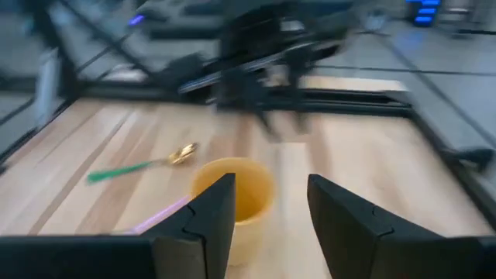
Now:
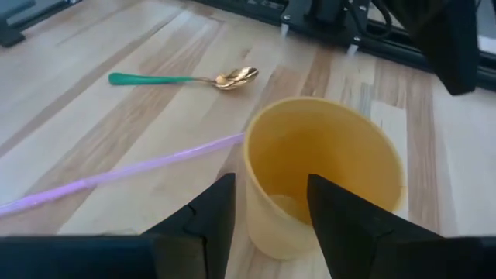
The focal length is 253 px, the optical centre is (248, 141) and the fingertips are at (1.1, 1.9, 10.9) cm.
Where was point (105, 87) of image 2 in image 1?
[86, 185]
